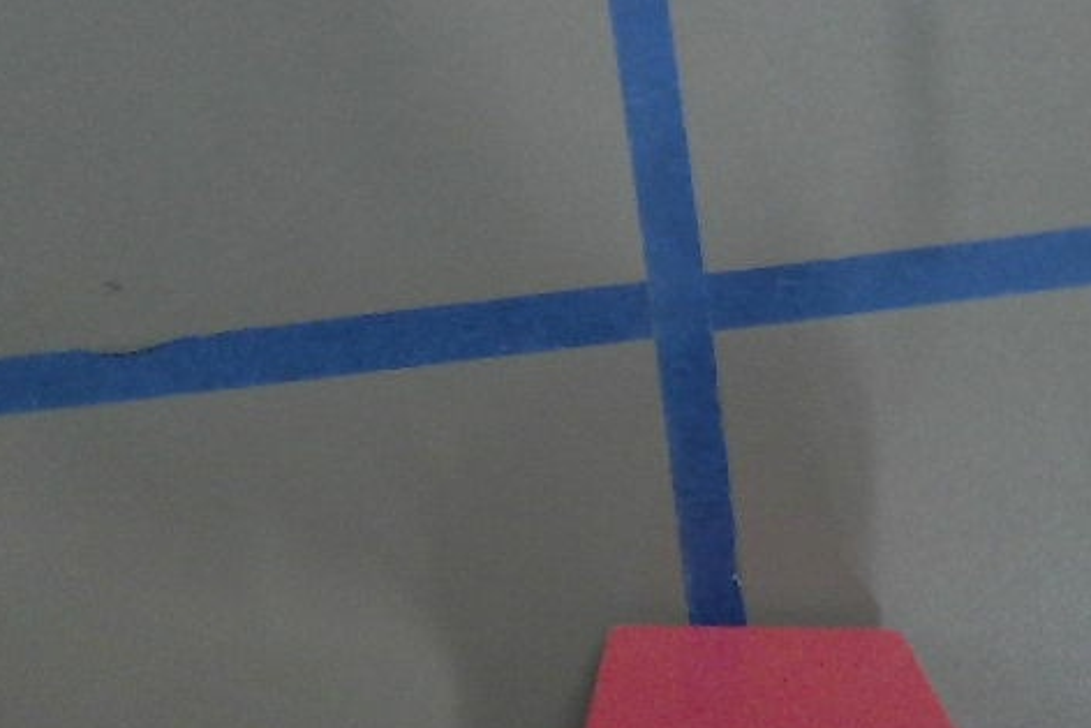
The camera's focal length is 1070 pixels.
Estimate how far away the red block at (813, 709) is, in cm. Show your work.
True size: about 5.1 cm
Edges: (590, 709), (941, 709)
Size in the image = 941 - 590 = 351 px
Depth = focal length * true size / size in the image = 1070 * 5.1 / 351 = 15.5 cm
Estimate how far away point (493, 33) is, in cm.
18.5
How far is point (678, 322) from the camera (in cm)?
18.7
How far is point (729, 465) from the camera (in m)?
0.188
